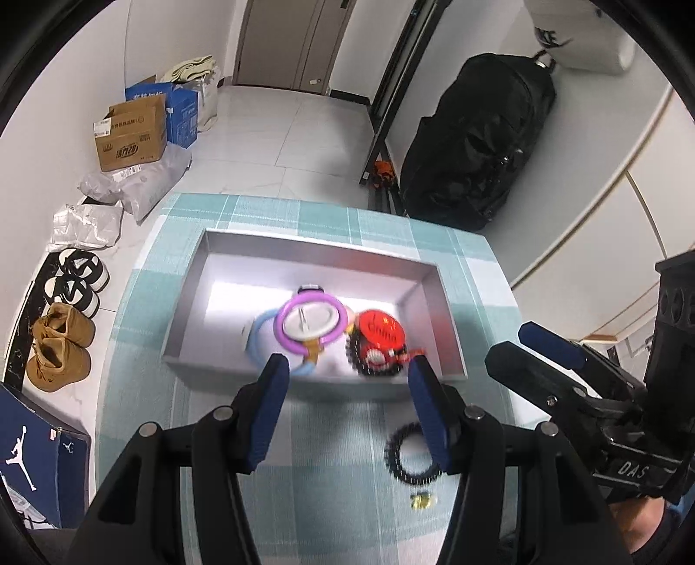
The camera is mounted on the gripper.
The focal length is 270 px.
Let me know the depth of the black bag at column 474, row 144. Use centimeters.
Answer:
I'd say 37.3 centimeters.
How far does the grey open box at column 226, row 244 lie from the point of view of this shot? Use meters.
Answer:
The depth is 0.175 meters.
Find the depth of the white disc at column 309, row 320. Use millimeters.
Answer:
Depth: 191 millimeters.
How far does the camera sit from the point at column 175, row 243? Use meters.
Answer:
0.217 meters from the camera.
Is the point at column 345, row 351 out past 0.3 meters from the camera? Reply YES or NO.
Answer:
NO
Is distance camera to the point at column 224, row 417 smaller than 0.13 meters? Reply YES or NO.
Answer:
YES
